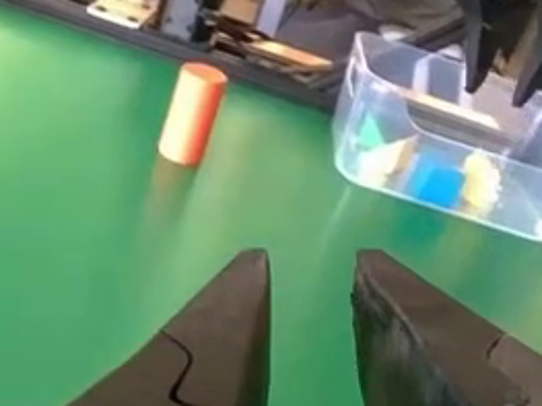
Input: need distance the table at 5,264 to the surface at 174,190
[centimetres] A rough figure will do. Just the number.
Output: 13
Input: Which is closest to the camera between the table at 5,264 and the surface at 487,83?
Output: table at 5,264
Input: Of the surface at 174,190 and the surface at 157,318, which one is farther from the camera?
Output: surface at 174,190
Input: Kindly provide the distance between the surface at 318,66 and the surface at 487,83. [centimetres] A rough figure will do. Just the number.
Output: 16
Input: How far into the scene is the surface at 540,200, counting from the camera in centimetres? A rough figure will do. Just the number.
Output: 49
Input: What distance is there between the surface at 299,118 and the surface at 157,318 in centimetres? A rough figure will do. Just the number.
Output: 30
Input: Estimate the distance from the camera to the surface at 318,66. [centimetres] A rough figure will do. Just the number.
Output: 64
Input: Camera distance of the surface at 299,118 in centimetres? A rough figure will do. Just the number.
Output: 57
